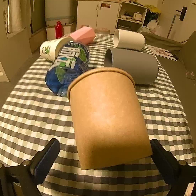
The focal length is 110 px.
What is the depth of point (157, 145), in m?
0.092
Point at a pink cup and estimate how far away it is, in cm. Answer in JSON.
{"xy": [83, 35], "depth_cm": 28.2}
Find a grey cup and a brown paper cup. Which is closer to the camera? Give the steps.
Grey cup: at (133, 67), depth ≈ 17.6 cm
Brown paper cup: at (108, 118), depth ≈ 8.5 cm
Comparison: 8.5 < 17.6
Closer to the camera: brown paper cup
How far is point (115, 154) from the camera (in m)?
0.075
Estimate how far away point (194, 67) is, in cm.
72.0
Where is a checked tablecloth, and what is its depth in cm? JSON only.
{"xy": [33, 115], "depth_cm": 15.4}
